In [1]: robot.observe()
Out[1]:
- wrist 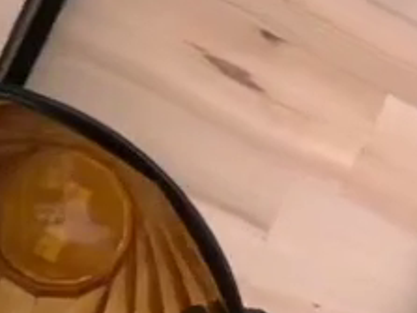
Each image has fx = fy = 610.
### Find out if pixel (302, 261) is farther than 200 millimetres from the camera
Yes

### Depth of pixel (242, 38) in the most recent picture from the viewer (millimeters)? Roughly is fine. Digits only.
246

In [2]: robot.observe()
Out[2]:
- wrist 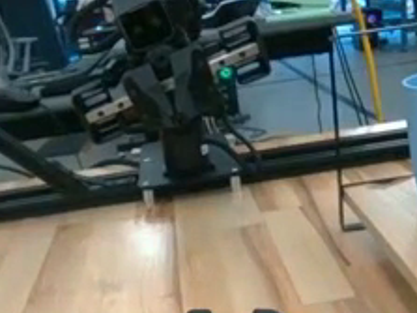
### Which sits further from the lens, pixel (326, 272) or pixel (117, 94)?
pixel (117, 94)

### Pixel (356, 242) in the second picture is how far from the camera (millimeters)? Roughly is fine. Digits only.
550

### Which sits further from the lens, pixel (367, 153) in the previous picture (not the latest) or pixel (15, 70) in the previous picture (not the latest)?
pixel (367, 153) in the previous picture (not the latest)

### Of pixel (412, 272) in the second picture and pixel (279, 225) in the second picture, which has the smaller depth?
pixel (412, 272) in the second picture

